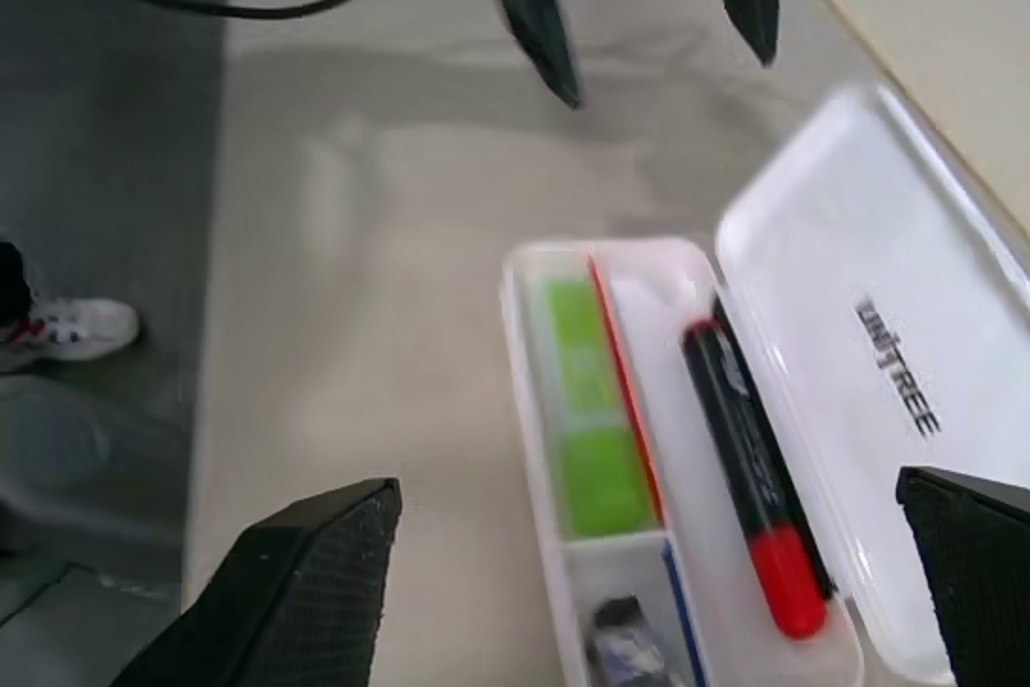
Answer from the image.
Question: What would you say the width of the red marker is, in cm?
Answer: around 1.6 centimeters

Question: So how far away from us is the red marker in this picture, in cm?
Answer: around 25.9 centimeters

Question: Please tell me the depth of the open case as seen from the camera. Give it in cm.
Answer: around 23.2 centimeters

